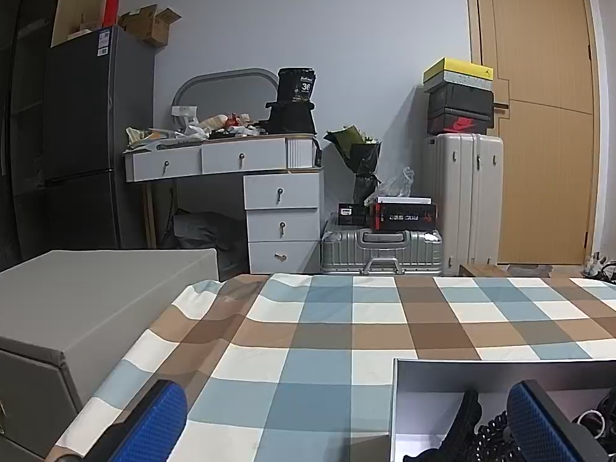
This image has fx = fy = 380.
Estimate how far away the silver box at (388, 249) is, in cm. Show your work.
Physical size ≈ 46.9 cm
Edges: (321, 248), (442, 251)
Size in the image = √((442 − 321)² + (251 − 248)²) = 121 px
Distance = focal length × physical size / size in the image = 380 × 46.9 / 121 = 147.3 cm
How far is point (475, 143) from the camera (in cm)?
148.9
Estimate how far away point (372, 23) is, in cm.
174.4
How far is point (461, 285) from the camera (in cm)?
55.8
